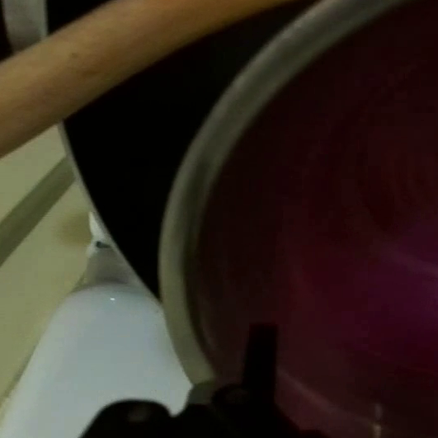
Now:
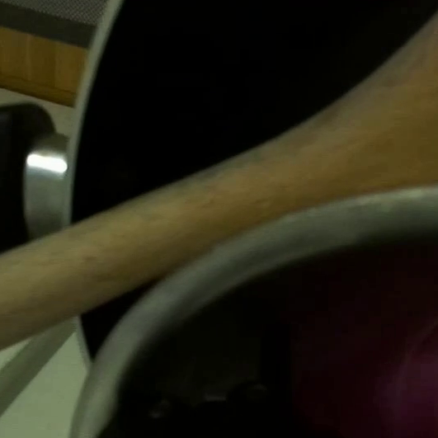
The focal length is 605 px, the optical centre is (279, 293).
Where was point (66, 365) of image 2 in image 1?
[41, 244]
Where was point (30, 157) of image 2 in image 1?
out of view
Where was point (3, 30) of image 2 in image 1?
out of view
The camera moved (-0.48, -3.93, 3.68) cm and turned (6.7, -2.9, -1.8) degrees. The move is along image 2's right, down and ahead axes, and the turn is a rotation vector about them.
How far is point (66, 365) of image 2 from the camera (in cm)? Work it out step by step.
In image 1: (41, 244)
Lens distortion: small
Without the rotation = (41, 244) rotated by (-6.7, 2.9, 1.8) degrees = (77, 308)
Disparity in y = 308 - 365 = -57 px
Pixels from centre = 308 - 293 = 15 px
Depth = (focal length * move down - pixels from centre * move ahead) / disparity = (605 * (-3.93) - 15 * 3.68) / (-57) = (-2377.65 - 55.2) / (-57) = -2432.85 / (-57) = 42.7 cm
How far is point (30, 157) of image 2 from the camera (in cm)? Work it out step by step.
In image 1: out of view, so can't triangulate
Depth: about 14.1 cm
